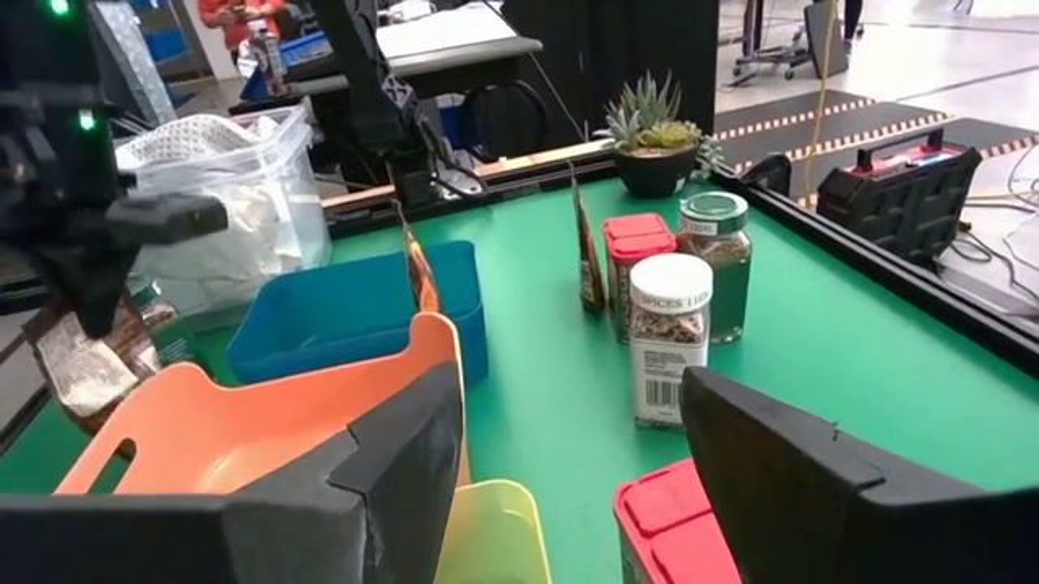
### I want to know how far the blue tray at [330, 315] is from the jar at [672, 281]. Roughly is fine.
Close to 32 centimeters.

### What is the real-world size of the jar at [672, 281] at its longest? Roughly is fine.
around 11 centimeters

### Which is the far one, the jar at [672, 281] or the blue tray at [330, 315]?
I think the blue tray.

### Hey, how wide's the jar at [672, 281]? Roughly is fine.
About 4 centimeters, judging by the image.

